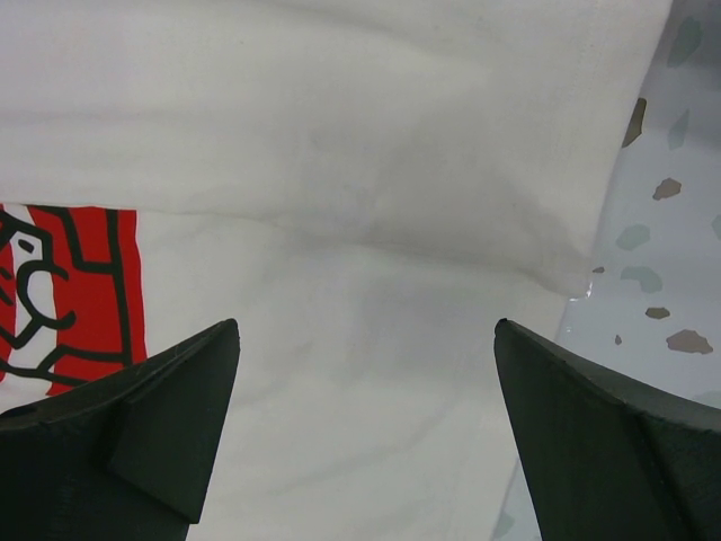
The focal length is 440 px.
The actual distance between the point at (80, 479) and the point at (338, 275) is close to 6 inches.
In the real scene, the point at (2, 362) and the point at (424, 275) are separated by 11 inches, point to point.
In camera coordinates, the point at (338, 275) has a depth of 9 inches.
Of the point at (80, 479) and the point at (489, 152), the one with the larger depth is the point at (489, 152).
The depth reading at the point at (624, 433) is 3 inches.
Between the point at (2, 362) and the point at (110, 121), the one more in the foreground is the point at (110, 121).
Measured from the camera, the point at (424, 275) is 8 inches away.
